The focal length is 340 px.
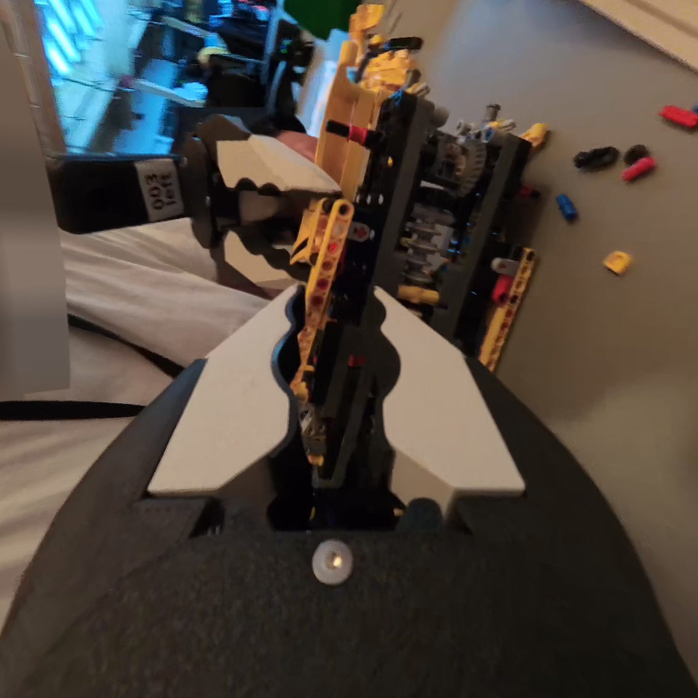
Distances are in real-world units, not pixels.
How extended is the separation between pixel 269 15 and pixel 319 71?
3816mm

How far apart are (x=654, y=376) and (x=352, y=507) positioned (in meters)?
0.154

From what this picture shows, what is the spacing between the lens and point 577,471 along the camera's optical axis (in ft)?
0.226

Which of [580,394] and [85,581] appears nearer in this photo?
[85,581]

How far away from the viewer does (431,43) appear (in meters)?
0.287

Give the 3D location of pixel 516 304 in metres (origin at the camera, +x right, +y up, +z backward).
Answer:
(0.091, 0.025, -0.190)

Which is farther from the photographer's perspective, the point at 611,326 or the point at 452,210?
the point at 452,210

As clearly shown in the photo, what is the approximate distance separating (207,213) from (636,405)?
0.253 metres

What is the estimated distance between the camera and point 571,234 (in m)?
0.170

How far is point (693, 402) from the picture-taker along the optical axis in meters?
0.129

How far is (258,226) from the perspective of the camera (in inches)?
9.03

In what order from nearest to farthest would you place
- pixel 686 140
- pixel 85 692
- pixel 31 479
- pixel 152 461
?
pixel 85 692 < pixel 152 461 < pixel 686 140 < pixel 31 479

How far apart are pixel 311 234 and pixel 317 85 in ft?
2.053

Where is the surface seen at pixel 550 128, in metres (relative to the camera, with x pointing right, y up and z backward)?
(0.109, 0.121, -0.182)

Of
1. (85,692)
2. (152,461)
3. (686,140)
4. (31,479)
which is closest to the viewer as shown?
(85,692)

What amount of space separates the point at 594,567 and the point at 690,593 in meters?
0.119

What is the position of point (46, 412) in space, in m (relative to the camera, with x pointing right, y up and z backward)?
(-0.256, -0.052, -0.286)

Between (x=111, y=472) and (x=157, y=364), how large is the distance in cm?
33.6

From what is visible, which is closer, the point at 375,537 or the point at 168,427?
the point at 375,537

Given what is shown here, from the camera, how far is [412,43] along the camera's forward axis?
30.4 cm

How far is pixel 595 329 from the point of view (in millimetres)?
159

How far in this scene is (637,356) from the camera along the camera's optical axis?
14.4 centimetres

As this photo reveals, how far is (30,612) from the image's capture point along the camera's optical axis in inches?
1.94
